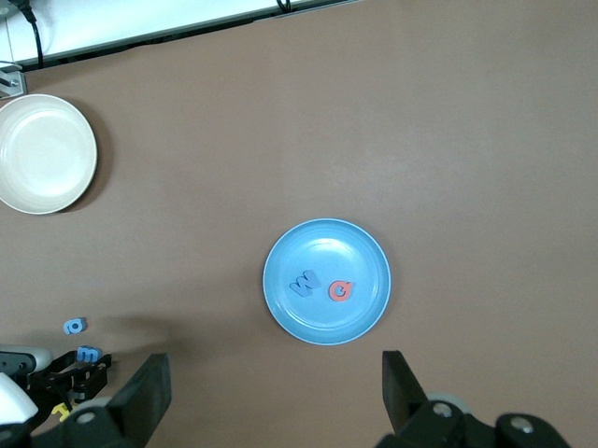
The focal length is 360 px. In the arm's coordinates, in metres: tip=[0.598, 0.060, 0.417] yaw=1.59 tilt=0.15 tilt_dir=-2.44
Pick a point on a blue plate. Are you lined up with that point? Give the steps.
Blue plate: at (327, 271)
Going straight down, the gripper lands at: (316, 261)
Error right in the image ≈ 0.018 m
Error up in the image ≈ -0.015 m
Image right, in the arm's axes = (cos(yaw), sin(yaw)) = (cos(1.59), sin(1.59)) = (-0.019, 1.000)
Image up, in the arm's axes = (-sin(yaw), cos(yaw)) = (-1.000, -0.019)
Move = error right × image right + error up × image up = 0.018 × (-0.019, 1.000) + (-0.015) × (-1.000, -0.019) = (0.015, 0.018) m
Target = tip + move = (0.598, 0.060) + (0.015, 0.018) = (0.613, 0.078) m
Length of the move = √(0.015² + 0.018²) = 0.023 m
Lined up (within 0.02 m)? 0.023 ≥ 0.02, so no
